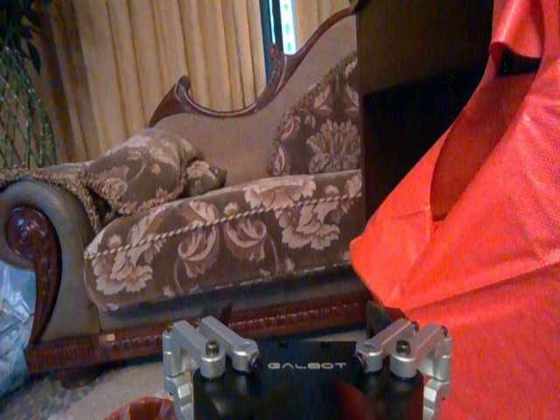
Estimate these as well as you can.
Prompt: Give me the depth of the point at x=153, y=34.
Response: 2.21 m.

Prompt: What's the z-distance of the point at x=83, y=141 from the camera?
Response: Close to 2.32 m.

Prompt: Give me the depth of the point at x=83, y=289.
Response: Looks like 0.98 m.

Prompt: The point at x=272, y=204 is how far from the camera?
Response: Close to 0.91 m.

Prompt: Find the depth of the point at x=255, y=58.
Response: It's 2.27 m away.

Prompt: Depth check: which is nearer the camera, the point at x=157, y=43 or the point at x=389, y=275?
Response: That would be the point at x=389, y=275.

